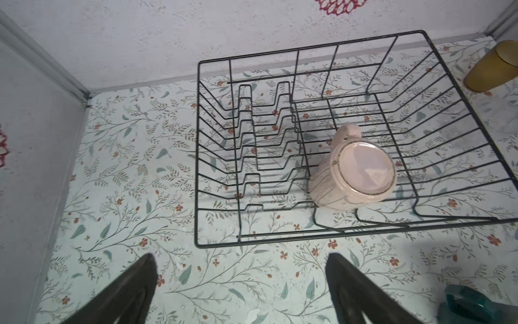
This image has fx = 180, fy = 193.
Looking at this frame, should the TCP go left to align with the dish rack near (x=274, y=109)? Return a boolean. false
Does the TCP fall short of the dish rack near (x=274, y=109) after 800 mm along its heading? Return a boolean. false
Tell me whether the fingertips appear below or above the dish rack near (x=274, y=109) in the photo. below
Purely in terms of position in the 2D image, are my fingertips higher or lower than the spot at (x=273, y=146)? lower
